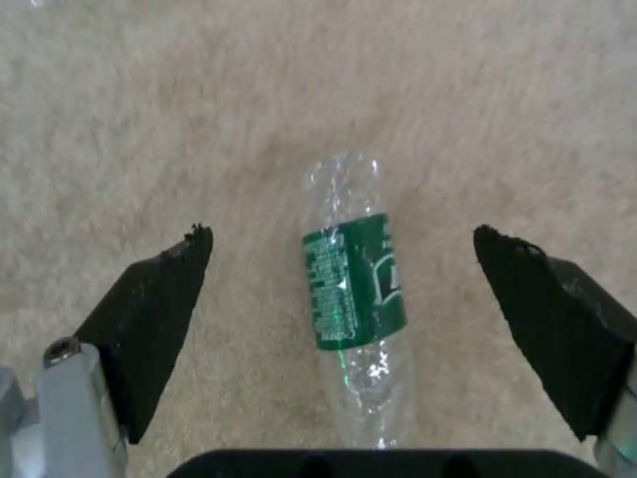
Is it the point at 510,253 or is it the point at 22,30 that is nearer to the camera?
the point at 510,253

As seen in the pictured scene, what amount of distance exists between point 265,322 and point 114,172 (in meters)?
0.141

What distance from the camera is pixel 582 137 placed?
277mm

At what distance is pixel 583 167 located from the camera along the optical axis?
0.273 meters

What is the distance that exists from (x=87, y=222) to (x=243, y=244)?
0.114 meters

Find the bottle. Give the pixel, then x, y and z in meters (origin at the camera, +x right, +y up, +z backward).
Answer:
(351, 285), at (0.018, -0.019, -0.184)

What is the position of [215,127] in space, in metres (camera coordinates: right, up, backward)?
(-0.080, 0.066, -0.250)

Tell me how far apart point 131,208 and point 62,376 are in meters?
0.198

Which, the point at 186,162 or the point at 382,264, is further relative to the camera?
the point at 186,162

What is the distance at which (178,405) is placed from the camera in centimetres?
22.5

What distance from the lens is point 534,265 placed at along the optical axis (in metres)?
0.095

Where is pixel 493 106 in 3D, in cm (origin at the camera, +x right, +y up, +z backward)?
(14.8, 8.5, -27.2)

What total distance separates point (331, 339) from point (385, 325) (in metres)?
0.032

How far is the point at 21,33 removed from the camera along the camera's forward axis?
0.246 metres

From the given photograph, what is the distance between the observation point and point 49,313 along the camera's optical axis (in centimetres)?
22.5

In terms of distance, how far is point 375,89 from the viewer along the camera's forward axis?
265 mm

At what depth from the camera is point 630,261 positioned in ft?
0.875

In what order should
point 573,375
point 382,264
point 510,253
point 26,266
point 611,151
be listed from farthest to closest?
point 611,151 → point 26,266 → point 382,264 → point 510,253 → point 573,375
